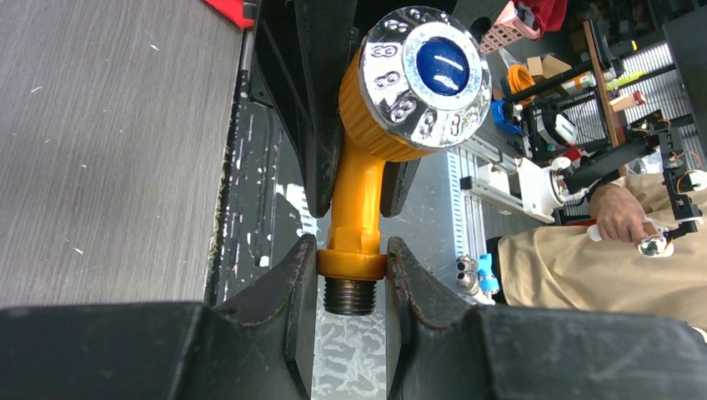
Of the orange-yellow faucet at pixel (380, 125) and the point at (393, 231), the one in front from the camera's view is the orange-yellow faucet at pixel (380, 125).
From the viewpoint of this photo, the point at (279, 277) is 0.10 m away.
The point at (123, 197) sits 0.35 m from the camera.
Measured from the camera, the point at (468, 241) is 0.75 m away.
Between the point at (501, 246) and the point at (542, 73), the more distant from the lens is the point at (542, 73).
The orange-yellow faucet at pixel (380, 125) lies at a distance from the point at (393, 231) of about 0.51 m.
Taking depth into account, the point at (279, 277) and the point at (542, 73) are 4.31 m apart.
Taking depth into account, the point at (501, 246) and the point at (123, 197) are 0.87 m apart.
